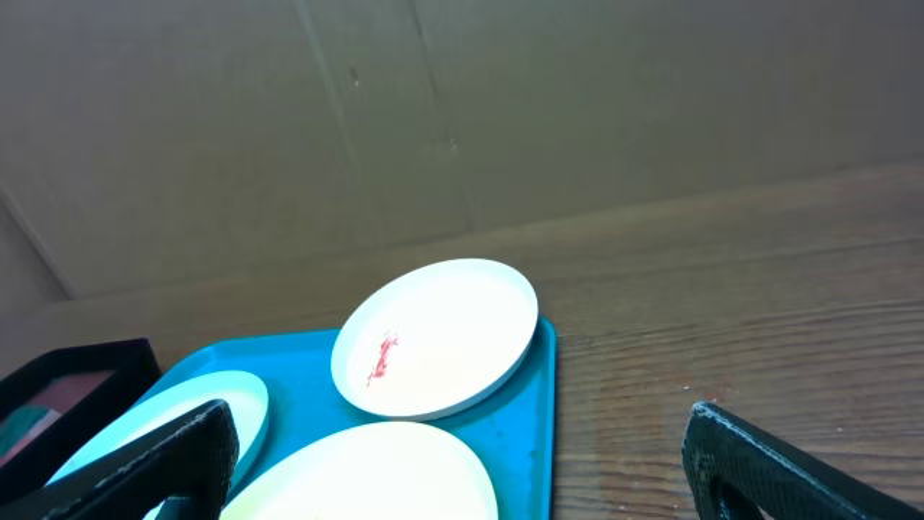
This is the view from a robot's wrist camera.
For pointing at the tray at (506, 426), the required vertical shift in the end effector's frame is down.
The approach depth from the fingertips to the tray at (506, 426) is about 0.17 m.
